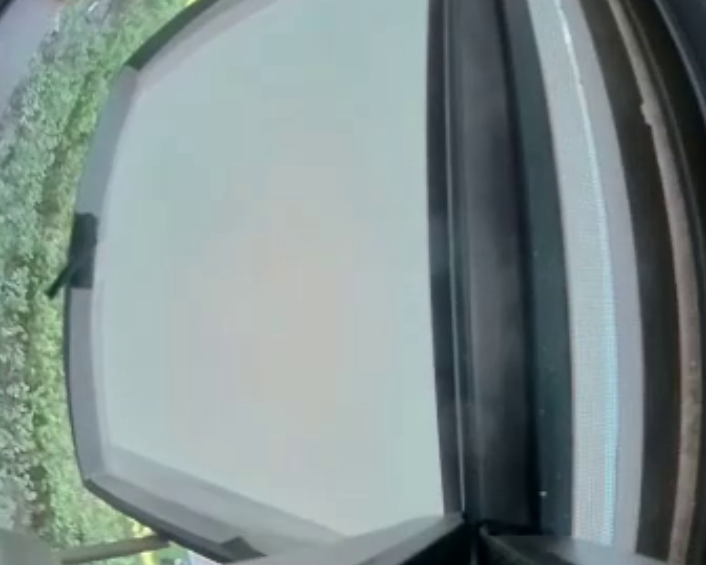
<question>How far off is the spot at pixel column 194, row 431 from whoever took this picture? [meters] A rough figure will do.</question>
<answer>It's roughly 0.35 m from the lens.</answer>
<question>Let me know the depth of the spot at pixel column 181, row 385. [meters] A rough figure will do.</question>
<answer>Estimated at 0.37 m.</answer>
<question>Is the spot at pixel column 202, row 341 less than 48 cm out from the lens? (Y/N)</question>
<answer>Y.</answer>
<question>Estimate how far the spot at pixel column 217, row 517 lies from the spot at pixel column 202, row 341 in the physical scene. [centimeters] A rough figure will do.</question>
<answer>About 19 cm apart.</answer>
